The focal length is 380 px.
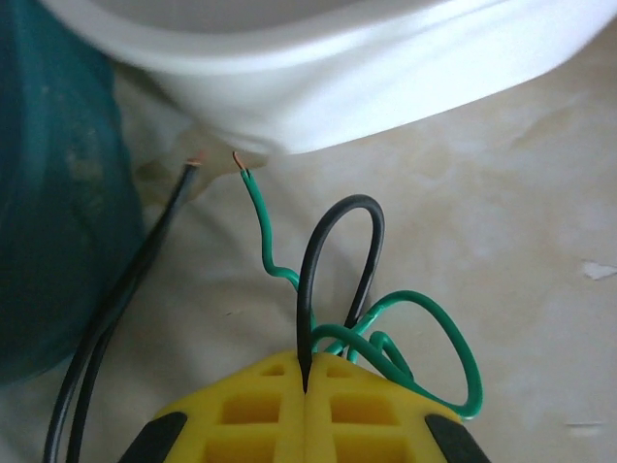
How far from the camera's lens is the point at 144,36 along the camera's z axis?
0.068 meters

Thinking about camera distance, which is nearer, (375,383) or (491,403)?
(375,383)

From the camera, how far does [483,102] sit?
12.6 cm

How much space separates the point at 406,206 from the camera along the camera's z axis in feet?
0.392

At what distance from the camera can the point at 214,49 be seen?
0.227 feet

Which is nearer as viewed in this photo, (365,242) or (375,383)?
(375,383)

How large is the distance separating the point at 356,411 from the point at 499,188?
0.270 feet

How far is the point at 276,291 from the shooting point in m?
0.116

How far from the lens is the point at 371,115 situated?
110 mm

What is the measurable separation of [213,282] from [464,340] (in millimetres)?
76

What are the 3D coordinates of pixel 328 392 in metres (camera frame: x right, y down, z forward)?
(0.004, 0.030, 0.071)

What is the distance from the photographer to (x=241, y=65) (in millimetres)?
71

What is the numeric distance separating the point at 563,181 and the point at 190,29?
0.136m

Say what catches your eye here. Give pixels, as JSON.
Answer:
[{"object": "green cable", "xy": [260, 216]}, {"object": "black cable", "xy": [318, 241]}]

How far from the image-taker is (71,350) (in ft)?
0.379

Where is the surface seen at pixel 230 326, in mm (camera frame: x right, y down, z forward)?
(-24, 29, 115)
